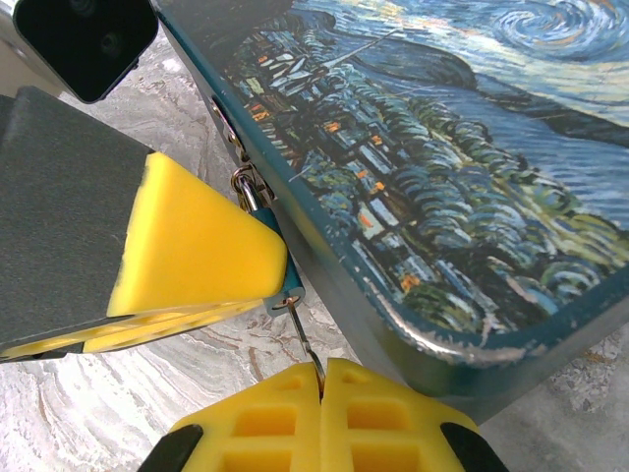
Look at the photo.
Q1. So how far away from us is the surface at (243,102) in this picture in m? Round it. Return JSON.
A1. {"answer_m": 0.10}

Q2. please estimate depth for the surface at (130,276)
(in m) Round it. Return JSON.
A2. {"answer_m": 0.07}

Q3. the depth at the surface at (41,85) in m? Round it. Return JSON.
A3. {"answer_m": 0.14}

